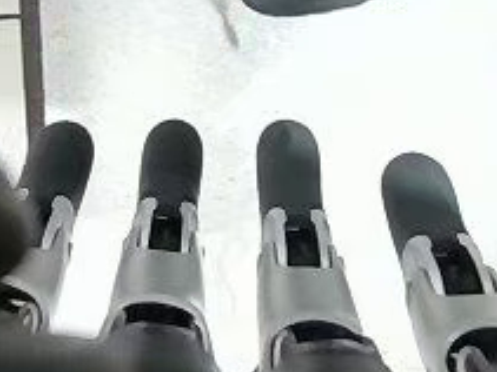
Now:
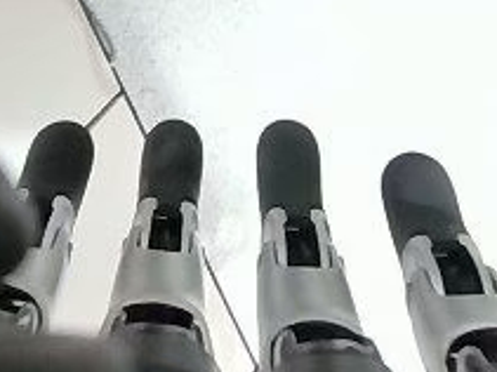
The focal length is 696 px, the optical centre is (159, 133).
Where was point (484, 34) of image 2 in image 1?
[386, 118]
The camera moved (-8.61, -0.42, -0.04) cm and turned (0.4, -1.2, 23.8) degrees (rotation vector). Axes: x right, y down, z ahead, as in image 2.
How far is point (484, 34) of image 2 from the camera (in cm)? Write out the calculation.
Match in image 1: (386, 118)
Lens distortion: small
With the camera's turn undone = (386, 118) rotated by (-0.4, 1.2, -23.8) degrees = (377, 29)
Disparity in x = 377 - 484 = -107 px
Pixels from centre = 377 - 159 = 218 px
Depth = (focal length * move right - pixels from centre * move ahead) / disparity = (696 * (-8.61) - 218 * (-0.04)) / (-107) = (-5992.56 - (-8.72)) / (-107) = -5983.84 / (-107) = 55.9 cm
